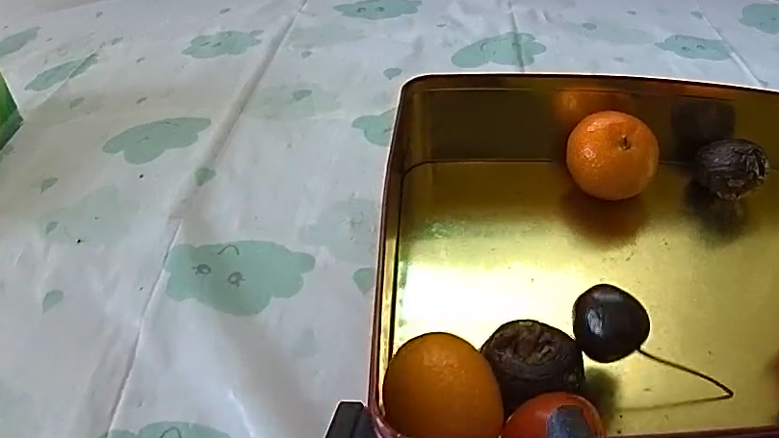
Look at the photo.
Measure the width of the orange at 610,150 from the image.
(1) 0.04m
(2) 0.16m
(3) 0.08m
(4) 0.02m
(1)
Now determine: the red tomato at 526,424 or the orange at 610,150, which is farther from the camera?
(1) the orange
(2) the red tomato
(1)
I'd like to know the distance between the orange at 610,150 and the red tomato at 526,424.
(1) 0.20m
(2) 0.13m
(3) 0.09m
(2)
